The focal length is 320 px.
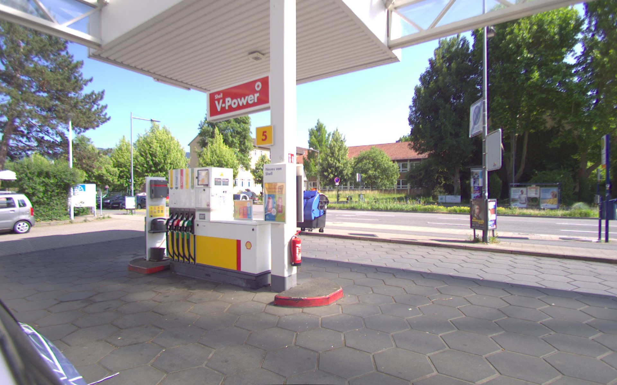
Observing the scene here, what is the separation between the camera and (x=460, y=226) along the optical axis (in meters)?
16.6

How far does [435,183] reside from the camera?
43291mm

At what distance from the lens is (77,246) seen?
970 centimetres

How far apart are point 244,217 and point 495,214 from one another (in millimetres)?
8228

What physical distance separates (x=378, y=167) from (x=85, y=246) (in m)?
51.7

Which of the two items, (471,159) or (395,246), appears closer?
(395,246)

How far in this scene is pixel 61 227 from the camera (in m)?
15.4

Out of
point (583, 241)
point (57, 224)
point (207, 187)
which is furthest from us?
point (57, 224)

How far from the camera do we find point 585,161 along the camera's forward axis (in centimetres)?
3274

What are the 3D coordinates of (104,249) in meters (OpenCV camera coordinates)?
(-5.57, 1.58, 8.96)

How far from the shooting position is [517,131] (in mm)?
32507

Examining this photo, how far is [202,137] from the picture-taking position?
64.2 metres

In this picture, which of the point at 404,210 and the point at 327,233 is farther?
the point at 404,210

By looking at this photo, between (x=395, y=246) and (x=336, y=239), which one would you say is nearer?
(x=395, y=246)

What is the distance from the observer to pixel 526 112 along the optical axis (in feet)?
107

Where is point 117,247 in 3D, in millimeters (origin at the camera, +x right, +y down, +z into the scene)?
(-5472, 1597, 9441)

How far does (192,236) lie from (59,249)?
20.3 ft

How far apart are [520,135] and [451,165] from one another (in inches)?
436

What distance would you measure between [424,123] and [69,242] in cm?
3604

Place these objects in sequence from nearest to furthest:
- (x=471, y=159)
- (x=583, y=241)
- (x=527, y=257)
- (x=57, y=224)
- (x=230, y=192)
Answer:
(x=230, y=192), (x=527, y=257), (x=583, y=241), (x=57, y=224), (x=471, y=159)

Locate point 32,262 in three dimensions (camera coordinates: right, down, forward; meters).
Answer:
(-6.29, 1.62, 7.44)

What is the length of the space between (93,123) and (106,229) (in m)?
14.9

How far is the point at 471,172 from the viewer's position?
142 ft
